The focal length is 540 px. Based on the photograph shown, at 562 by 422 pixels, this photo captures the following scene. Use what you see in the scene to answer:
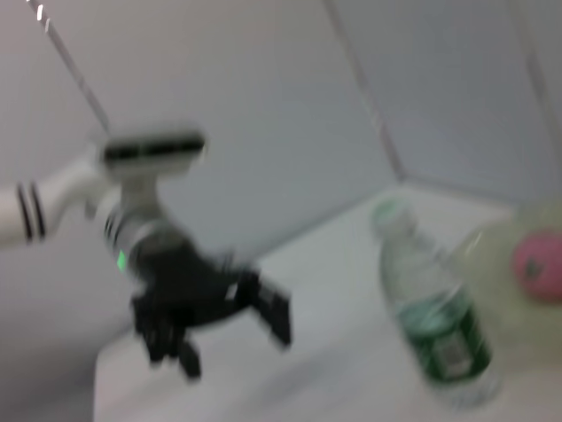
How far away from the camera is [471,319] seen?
1.330 ft

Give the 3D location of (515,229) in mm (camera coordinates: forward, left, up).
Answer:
(557, -243, -19)

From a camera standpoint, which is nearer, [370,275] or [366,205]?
[370,275]

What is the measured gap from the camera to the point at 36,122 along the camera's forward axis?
31.30 inches

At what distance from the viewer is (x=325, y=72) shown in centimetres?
89.8

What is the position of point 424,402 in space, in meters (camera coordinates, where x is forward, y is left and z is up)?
(0.457, -0.121, -0.163)

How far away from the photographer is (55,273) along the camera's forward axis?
844 mm

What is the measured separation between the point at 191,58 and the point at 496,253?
53.8cm

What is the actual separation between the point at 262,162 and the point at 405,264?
0.54m

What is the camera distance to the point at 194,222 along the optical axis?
2.947 ft

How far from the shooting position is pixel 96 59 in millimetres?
800

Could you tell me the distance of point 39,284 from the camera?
83.9cm

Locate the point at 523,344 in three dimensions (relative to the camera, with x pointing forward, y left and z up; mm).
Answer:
(468, -211, -116)

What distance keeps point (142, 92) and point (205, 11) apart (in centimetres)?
15.6

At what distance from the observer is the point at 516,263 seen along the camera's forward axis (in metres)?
0.50

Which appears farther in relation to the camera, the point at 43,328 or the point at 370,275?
the point at 43,328

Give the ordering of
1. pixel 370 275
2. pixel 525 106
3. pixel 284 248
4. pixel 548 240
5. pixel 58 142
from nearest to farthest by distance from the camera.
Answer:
pixel 548 240 < pixel 525 106 < pixel 370 275 < pixel 58 142 < pixel 284 248

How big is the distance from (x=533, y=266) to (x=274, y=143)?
50.9 cm

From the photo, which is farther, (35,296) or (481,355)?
(35,296)

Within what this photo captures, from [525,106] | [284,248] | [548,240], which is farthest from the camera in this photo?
[284,248]

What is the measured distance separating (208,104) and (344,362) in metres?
0.48

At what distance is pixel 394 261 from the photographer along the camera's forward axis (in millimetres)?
401

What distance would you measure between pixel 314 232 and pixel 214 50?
1.129 ft
